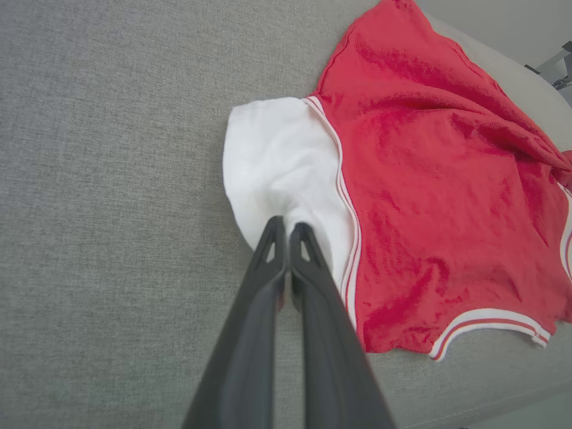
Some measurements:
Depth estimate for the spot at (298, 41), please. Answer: 23.7 centimeters.
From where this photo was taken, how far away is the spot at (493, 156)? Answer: 29.1 centimeters.
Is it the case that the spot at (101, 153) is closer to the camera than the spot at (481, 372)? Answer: Yep.
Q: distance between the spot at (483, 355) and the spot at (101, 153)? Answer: 30.0 centimeters.
